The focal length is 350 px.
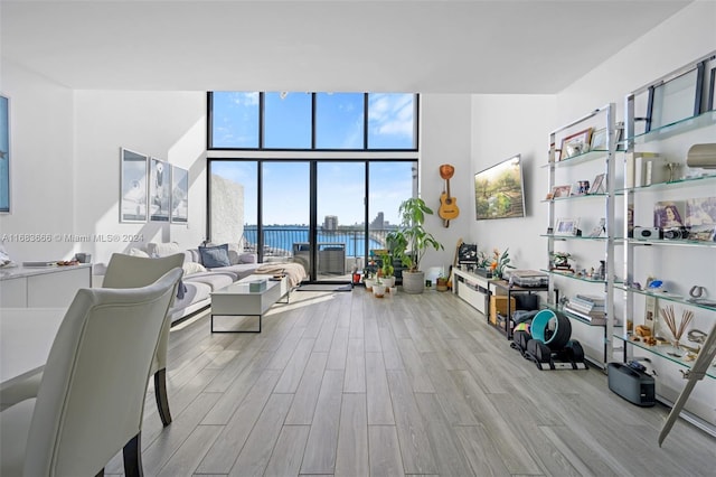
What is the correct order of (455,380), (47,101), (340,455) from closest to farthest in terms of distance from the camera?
1. (340,455)
2. (455,380)
3. (47,101)

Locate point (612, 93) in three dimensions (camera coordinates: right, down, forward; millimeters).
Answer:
(2013, -1146, 2795)

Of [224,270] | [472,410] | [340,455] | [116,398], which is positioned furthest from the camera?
[224,270]

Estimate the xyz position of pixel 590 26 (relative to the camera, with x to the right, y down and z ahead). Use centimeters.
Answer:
(156, -143, 238)

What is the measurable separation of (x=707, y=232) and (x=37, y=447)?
296 centimetres

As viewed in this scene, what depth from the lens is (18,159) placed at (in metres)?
3.11

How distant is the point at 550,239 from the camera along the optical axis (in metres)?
3.39

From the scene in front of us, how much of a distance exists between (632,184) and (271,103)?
6.20 metres

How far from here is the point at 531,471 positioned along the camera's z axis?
1.58 meters

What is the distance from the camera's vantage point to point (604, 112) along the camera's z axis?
286 cm

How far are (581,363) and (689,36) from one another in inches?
91.9

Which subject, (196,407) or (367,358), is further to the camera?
(367,358)

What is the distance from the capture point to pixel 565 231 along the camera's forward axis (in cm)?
325

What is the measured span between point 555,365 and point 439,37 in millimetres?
2648

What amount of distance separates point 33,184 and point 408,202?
4.95m

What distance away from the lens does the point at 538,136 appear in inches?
157

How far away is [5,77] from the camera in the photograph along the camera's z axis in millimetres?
2982

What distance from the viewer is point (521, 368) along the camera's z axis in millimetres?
2789

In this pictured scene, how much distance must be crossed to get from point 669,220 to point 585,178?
1.06m

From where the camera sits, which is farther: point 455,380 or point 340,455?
point 455,380

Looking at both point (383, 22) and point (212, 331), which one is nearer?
point (383, 22)

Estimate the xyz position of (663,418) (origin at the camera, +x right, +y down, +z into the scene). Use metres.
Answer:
(1.75, 1.03, 2.02)

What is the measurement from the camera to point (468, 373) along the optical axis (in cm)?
268
